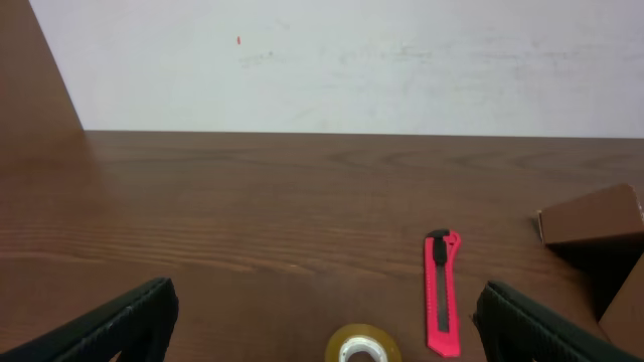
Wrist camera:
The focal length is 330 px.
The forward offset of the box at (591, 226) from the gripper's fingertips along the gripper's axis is 164 mm.
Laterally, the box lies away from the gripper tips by 232 mm right.
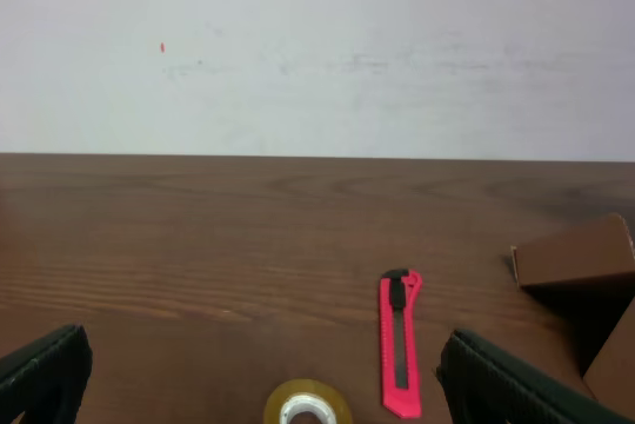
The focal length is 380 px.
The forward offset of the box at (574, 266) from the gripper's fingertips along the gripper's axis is 164 mm.
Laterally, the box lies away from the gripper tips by 232 mm right.
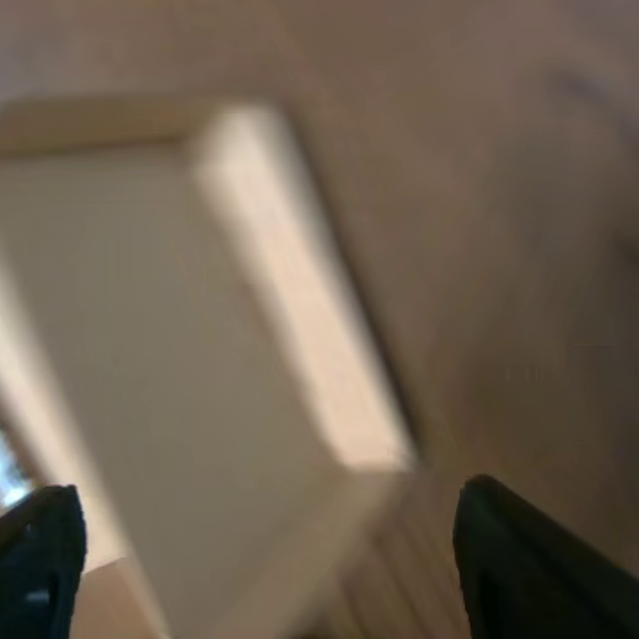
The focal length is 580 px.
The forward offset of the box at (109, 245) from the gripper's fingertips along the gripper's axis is 159 mm.
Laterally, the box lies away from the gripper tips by 67 mm left.
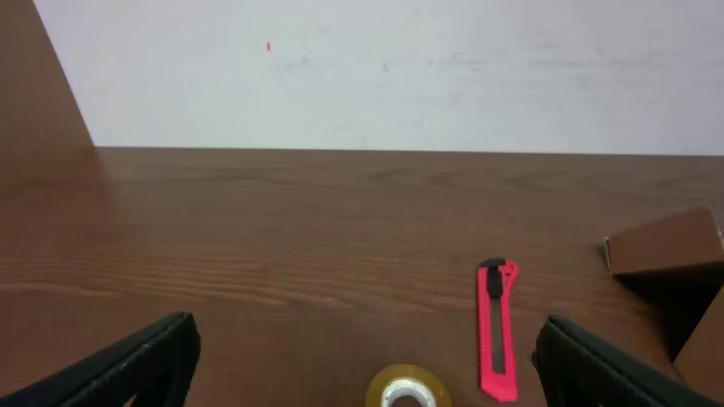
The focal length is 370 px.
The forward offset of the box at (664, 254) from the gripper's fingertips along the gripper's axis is 164 mm.
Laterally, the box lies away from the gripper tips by 232 mm right.
